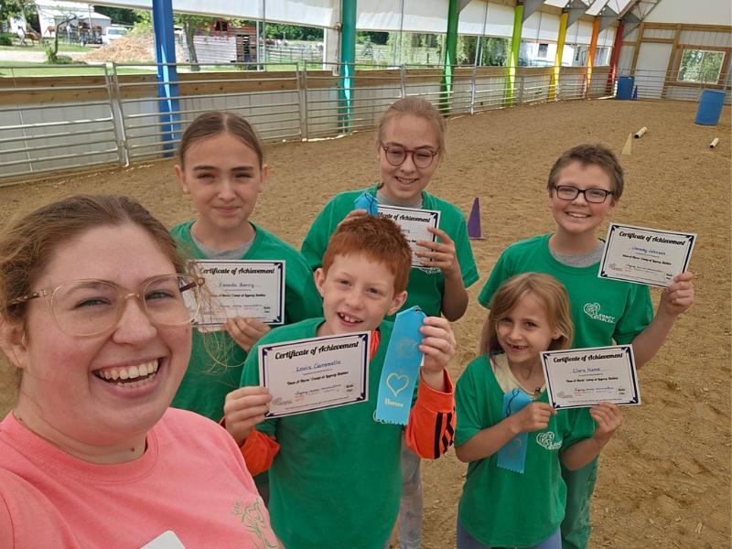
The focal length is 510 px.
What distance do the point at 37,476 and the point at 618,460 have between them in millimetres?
3160

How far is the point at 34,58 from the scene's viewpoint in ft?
26.3

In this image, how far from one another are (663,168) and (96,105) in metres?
10.9

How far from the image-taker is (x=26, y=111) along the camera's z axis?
7961 mm

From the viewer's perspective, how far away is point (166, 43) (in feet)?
30.2

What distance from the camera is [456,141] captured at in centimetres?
1279

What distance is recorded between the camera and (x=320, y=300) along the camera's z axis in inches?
76.2

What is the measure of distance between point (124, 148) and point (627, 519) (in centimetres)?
906

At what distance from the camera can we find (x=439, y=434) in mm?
1462

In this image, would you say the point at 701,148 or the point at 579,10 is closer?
the point at 701,148

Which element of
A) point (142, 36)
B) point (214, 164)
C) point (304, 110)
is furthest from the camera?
point (304, 110)

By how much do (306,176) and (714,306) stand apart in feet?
20.3

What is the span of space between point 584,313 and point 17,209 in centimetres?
708

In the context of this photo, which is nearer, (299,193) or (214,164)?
(214,164)

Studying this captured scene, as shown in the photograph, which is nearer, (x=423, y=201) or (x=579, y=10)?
(x=423, y=201)

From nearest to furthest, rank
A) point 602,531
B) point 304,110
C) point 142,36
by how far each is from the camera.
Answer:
point 602,531
point 142,36
point 304,110

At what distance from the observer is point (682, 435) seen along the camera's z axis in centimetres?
328

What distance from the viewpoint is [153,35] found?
932cm

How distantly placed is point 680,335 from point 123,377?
4.85 m

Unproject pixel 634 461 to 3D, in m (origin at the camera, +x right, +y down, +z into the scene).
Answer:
(1.61, 1.12, 3.06)

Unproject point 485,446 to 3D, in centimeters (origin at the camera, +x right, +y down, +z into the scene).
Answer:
(41, 59, 175)

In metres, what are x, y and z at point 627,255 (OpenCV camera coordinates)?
(1.01, -0.07, 1.98)

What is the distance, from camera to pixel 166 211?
6.68m
